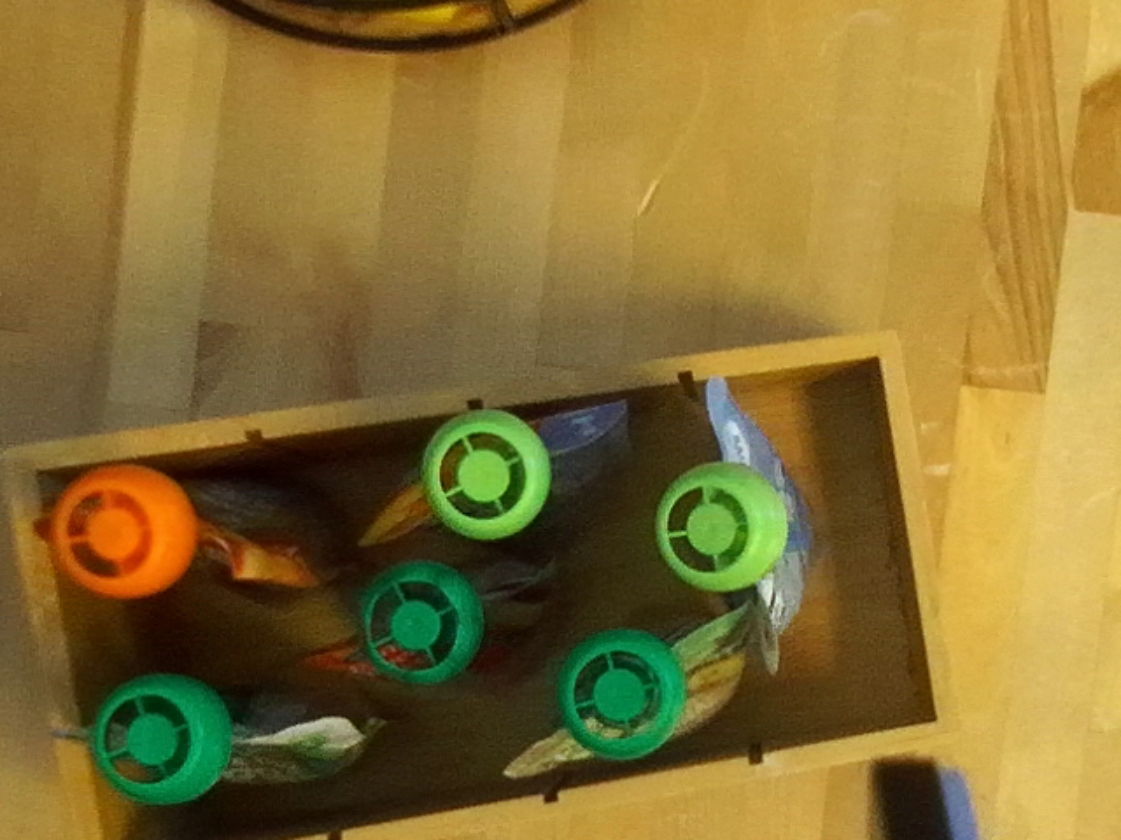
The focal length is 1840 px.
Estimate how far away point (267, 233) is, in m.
0.613
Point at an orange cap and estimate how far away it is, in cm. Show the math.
Position in the image: (125, 529)
Edge pixels: (60, 499), (190, 564)
Span in the image = sqrt((190 - 60)^2 + (564 - 499)^2) = 145 px
Actual span: about 3.5 cm
Depth = focal length * actual span / span in the image = 1840 * 3.5 / 145 = 44.4 cm
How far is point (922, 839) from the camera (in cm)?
13.1
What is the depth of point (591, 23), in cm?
60.8
